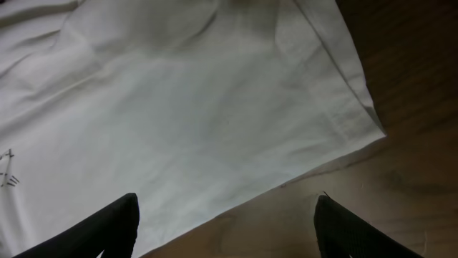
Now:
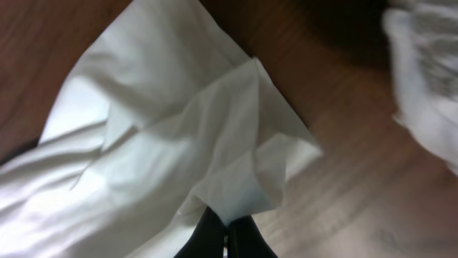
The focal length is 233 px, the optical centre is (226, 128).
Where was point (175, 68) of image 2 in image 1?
out of view
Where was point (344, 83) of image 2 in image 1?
[424, 18]
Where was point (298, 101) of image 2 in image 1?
[363, 31]
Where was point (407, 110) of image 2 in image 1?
out of view
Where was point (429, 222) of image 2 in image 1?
[440, 171]
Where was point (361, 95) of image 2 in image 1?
[436, 36]
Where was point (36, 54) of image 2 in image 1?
out of view
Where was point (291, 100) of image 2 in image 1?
[356, 29]
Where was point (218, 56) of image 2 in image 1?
out of view
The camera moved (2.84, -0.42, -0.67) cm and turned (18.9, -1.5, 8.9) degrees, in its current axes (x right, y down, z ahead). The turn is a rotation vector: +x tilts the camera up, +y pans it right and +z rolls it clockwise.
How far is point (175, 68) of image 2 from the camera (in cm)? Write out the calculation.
Match in image 1: out of view, so can't triangulate
Depth ≈ 14.9 cm
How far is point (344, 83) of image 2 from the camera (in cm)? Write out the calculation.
Match in image 1: (424, 18)
Lens distortion: small
With the camera's turn undone = (424, 18) rotated by (-18.9, 1.5, -8.9) degrees = (400, 74)
Disparity in x = 400 - 344 = 56 px
Pixels from centre = 400 - 226 = 174 px
Depth = (focal length * move right - pixels from centre * move ahead) / disparity = (233 * 2.84 - 174 * (-0.67)) / 56 = (661.72 - (-116.58)) / 56 = 778.3 / 56 = 13.9 cm
